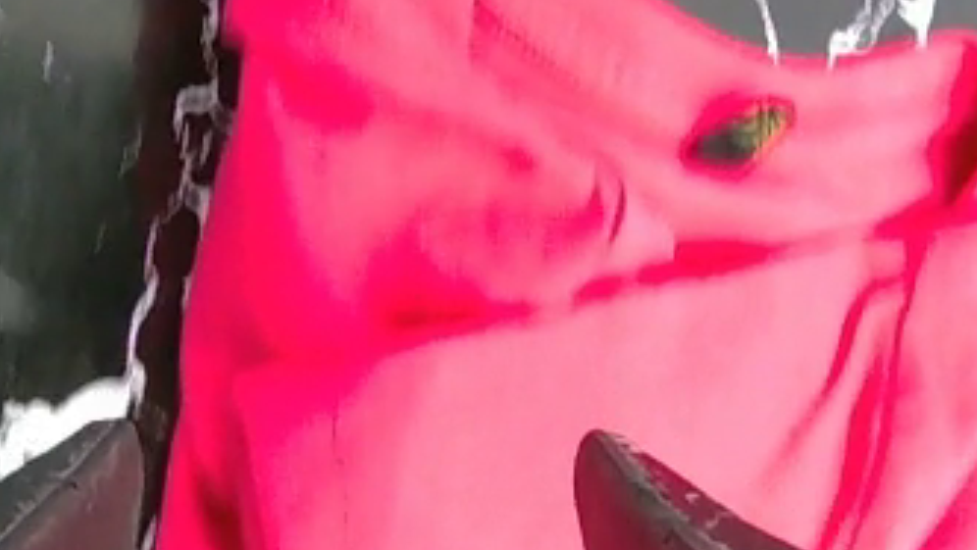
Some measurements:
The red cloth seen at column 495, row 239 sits 6 centimetres from the gripper's fingertips.
